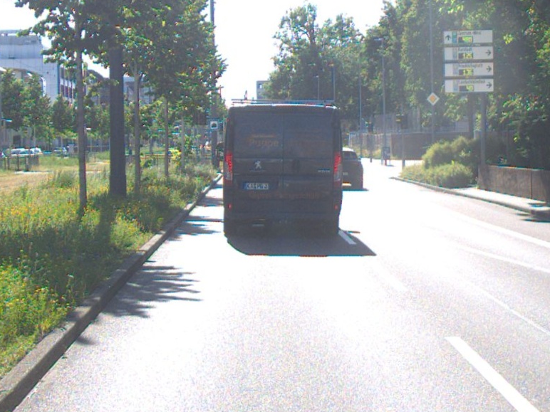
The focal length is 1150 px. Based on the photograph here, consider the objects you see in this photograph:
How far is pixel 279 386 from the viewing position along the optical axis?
7354 mm

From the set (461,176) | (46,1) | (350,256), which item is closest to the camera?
(350,256)

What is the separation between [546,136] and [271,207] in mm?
18662

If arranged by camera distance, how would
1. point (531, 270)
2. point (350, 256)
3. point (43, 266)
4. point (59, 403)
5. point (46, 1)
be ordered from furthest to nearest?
point (46, 1)
point (350, 256)
point (531, 270)
point (43, 266)
point (59, 403)

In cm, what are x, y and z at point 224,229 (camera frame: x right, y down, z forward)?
(-92, 40, 2101)

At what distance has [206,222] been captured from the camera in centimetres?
2283

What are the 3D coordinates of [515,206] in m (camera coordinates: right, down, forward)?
(6.10, -0.01, 29.23)

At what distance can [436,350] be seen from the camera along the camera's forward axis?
8852 mm

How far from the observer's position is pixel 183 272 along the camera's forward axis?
1385 centimetres

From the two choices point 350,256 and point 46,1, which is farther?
point 46,1

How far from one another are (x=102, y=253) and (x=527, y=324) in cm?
578

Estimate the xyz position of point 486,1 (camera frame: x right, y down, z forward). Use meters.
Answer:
(7.00, -6.48, 37.86)

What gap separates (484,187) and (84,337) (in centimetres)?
2979

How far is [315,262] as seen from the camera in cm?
1509

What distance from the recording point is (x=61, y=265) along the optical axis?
34.1ft

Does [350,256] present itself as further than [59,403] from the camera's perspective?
Yes

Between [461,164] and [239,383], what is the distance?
3653 centimetres

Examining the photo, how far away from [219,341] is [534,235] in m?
12.0

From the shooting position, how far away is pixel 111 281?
11.9 m

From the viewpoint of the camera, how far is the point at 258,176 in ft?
61.5

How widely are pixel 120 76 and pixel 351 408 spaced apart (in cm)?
1878

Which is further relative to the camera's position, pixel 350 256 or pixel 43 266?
pixel 350 256

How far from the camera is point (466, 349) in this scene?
878cm
